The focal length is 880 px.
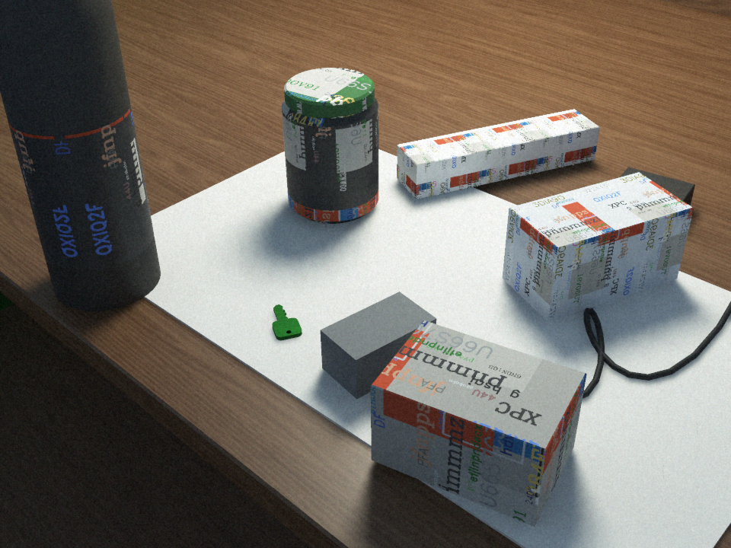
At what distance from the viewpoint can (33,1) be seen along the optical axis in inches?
22.43

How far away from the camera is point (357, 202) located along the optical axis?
798mm

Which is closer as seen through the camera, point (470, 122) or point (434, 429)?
point (434, 429)

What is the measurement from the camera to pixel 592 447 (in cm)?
58.0

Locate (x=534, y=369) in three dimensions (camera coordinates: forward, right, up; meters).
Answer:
(0.544, 0.105, -0.059)

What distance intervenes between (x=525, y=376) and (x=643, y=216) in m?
0.214

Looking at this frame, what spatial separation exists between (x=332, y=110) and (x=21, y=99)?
9.84 inches

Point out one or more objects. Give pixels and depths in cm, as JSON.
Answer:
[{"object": "key", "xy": [285, 325], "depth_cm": 68.3}]

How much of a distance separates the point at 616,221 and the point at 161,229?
0.400m

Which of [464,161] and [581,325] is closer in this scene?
[581,325]

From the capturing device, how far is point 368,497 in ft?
1.806

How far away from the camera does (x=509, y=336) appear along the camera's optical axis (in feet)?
2.210

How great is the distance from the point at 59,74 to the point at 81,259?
0.491 feet

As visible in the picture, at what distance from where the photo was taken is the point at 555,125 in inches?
34.83

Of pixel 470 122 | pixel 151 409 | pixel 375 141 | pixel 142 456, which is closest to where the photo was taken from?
pixel 151 409

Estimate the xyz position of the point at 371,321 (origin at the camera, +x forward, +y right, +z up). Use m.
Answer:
(0.633, 0.004, -0.034)

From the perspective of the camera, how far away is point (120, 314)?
0.705 metres

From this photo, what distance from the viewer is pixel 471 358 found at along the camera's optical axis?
0.552 meters
